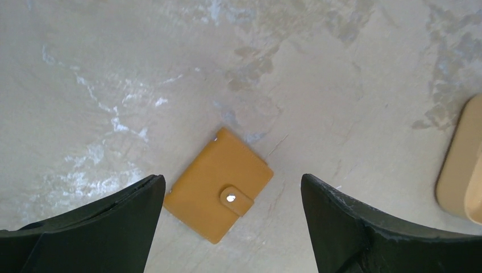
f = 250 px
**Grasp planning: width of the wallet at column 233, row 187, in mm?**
104 millimetres

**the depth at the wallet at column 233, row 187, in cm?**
26.2 centimetres

